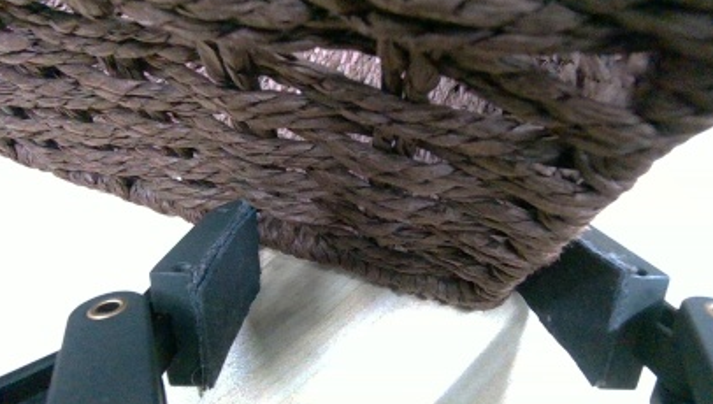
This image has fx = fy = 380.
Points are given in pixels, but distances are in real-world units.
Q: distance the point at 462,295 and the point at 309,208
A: About 1.6 in
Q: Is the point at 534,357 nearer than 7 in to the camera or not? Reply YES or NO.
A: YES
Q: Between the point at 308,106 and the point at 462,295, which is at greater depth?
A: The point at 462,295
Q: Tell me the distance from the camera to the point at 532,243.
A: About 2.6 in
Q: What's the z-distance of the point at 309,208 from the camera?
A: About 3.1 in
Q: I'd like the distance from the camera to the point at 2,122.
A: About 3.4 in
